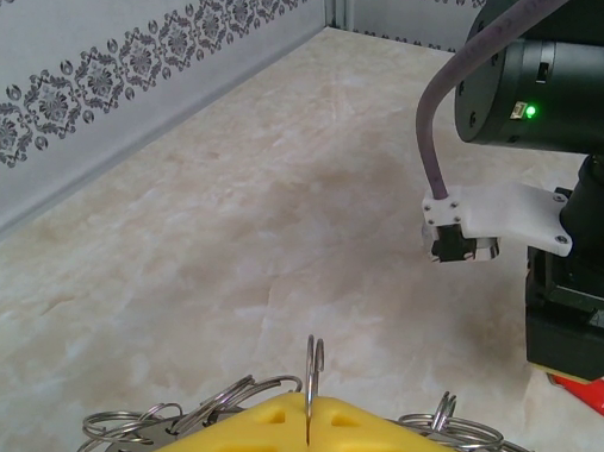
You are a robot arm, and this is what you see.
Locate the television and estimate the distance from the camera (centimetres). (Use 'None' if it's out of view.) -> None
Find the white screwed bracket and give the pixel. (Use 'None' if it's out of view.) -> column 491, row 217
